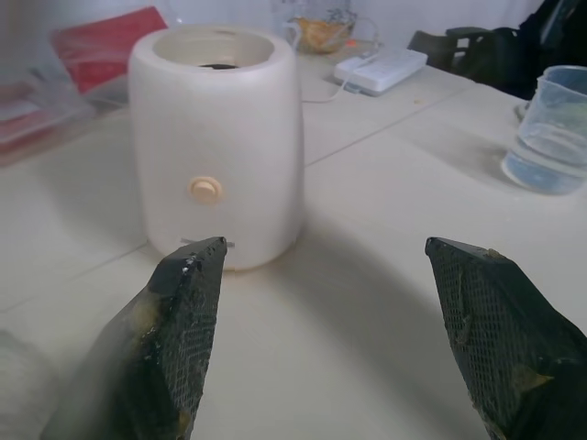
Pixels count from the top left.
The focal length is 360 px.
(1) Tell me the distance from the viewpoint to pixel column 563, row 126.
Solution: 0.354 metres
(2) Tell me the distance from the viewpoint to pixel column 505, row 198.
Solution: 0.372 metres
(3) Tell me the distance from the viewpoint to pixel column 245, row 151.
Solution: 0.223 metres
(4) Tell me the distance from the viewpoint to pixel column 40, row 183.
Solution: 0.348 metres
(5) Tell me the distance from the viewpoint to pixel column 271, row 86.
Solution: 0.215 metres
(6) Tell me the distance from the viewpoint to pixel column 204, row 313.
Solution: 0.080 metres
